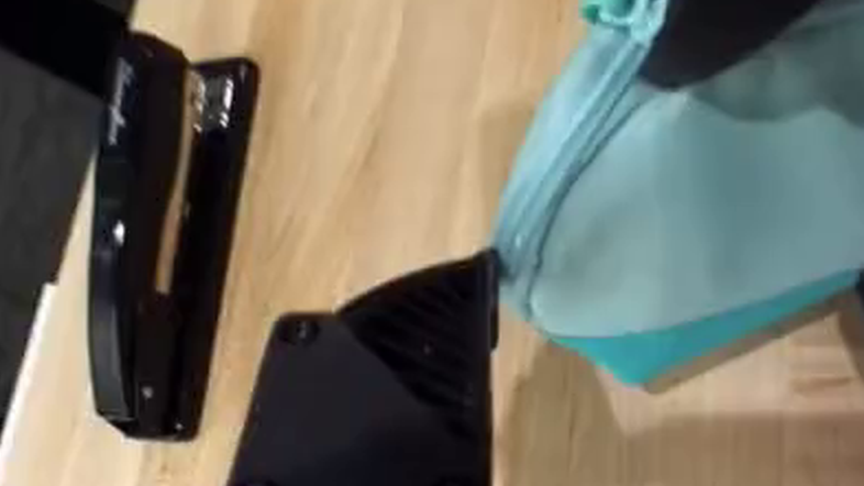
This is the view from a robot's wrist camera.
Report the depth value at the black stapler.
about 354 millimeters
What would a ruler say the black stapler is, lengthwise?
about 169 millimeters
What's the black stapler's width?
about 60 millimeters
